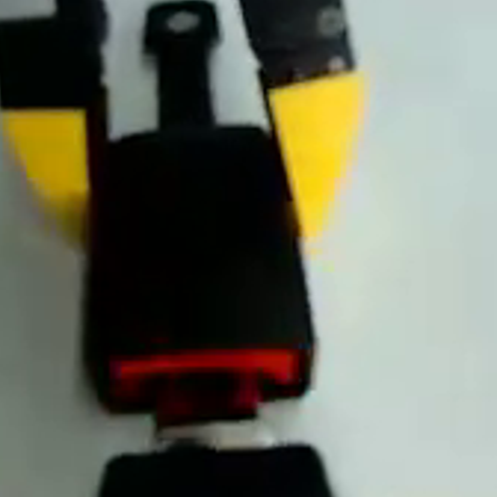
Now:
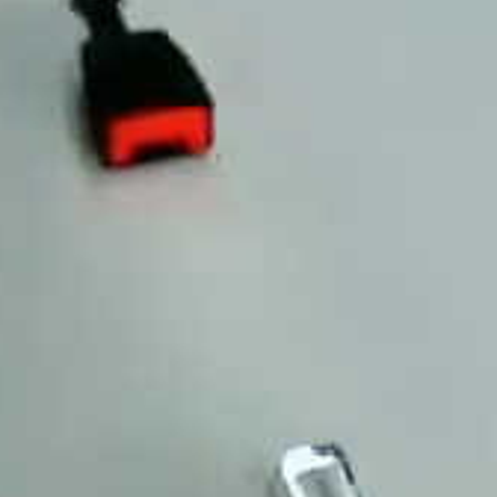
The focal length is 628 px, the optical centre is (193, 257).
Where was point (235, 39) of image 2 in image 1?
[388, 137]
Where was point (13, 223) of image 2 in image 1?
out of view
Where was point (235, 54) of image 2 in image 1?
[382, 168]
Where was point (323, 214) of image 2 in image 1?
out of view
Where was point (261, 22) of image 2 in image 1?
[436, 106]
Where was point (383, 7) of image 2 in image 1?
out of view
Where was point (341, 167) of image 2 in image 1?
out of view
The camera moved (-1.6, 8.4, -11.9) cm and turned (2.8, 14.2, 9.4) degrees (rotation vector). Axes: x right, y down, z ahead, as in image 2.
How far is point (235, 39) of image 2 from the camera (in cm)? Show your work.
Same point in image 1: (388, 137)
Lens distortion: too large to triangulate
Depth by eye ≈ 33.1 cm
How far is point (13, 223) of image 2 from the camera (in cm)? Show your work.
Same point in image 1: out of view, so can't triangulate
Depth by eye ≈ 24.7 cm
